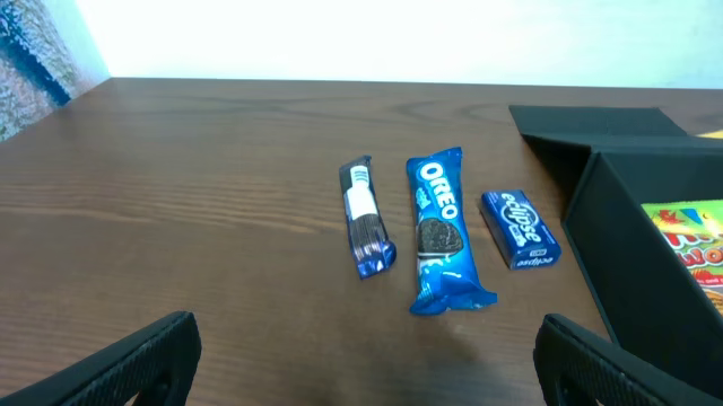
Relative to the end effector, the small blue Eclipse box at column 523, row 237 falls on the right.
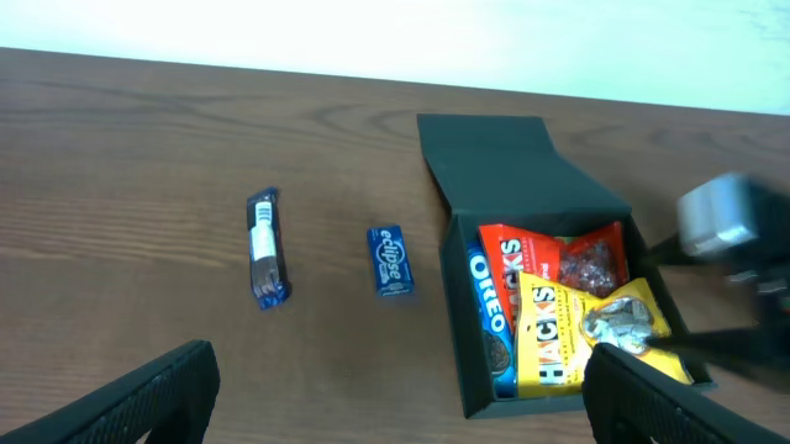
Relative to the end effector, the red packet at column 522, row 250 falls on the right.
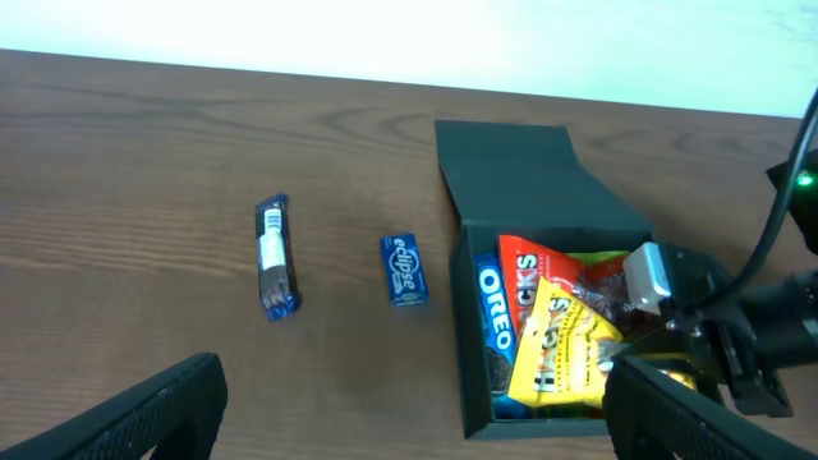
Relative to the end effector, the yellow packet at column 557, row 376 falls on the right.
